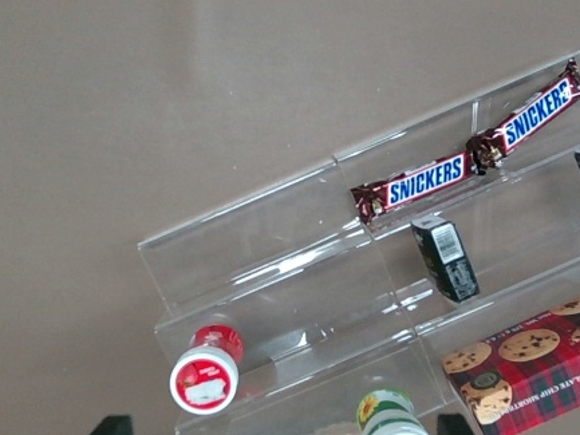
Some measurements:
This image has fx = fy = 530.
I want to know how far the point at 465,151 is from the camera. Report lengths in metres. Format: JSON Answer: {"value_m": 0.509}
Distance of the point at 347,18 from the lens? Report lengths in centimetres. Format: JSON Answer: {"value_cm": 56.2}
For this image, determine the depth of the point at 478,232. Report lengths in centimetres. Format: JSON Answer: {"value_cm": 58.8}
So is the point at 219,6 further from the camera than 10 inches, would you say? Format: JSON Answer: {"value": true}
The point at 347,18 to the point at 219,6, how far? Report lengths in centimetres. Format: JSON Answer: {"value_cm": 13.3}
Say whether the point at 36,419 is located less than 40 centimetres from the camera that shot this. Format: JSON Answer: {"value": false}
